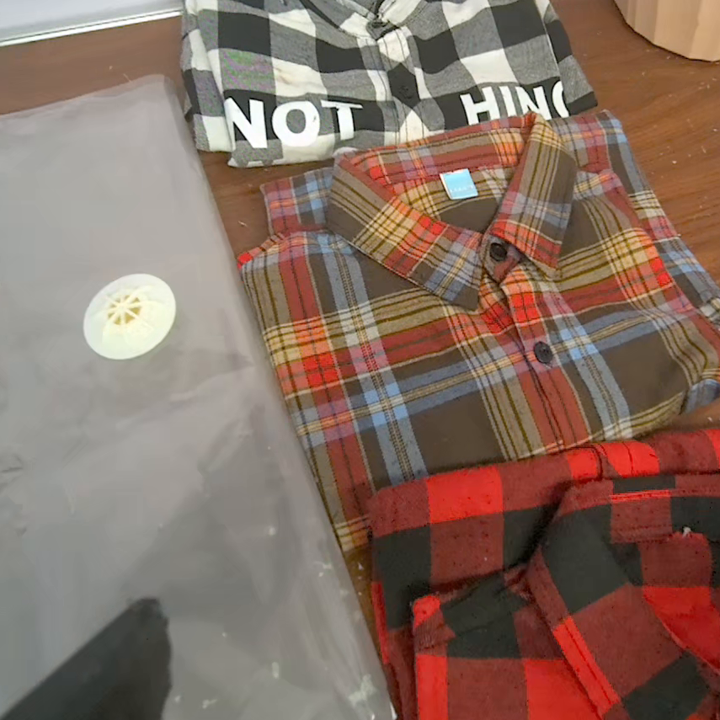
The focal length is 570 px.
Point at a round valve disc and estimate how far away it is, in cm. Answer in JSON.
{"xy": [130, 317], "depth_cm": 34.9}
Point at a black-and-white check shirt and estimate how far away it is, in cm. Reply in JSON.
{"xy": [374, 47], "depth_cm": 44.7}
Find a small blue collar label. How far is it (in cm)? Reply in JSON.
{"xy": [458, 186], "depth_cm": 38.0}
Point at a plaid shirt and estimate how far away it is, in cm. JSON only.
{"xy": [488, 338], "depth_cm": 33.9}
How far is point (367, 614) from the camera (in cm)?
29.0
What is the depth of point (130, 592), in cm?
28.0
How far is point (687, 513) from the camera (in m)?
0.30
